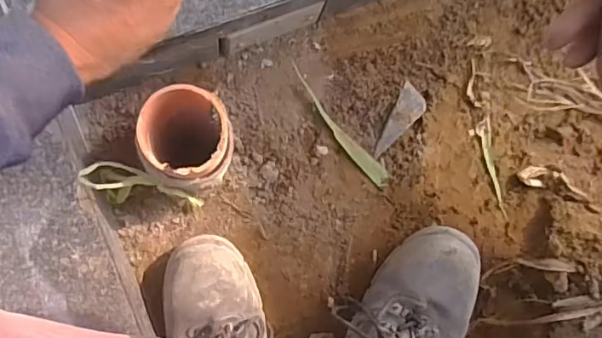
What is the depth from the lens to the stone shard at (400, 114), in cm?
60.8
